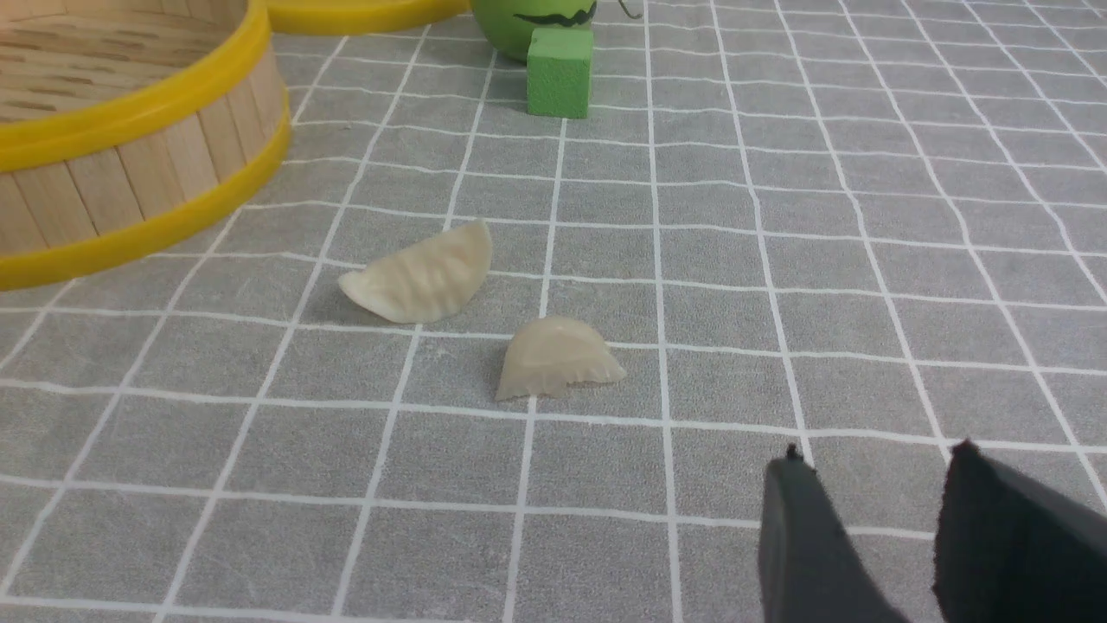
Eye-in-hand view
true width of the dumpling = 4.1 centimetres
the dumpling distance to camera = 30.2 centimetres
the dumpling seen at (557, 359) distance from the empty steamer seen at (148, 103) = 18.9 centimetres
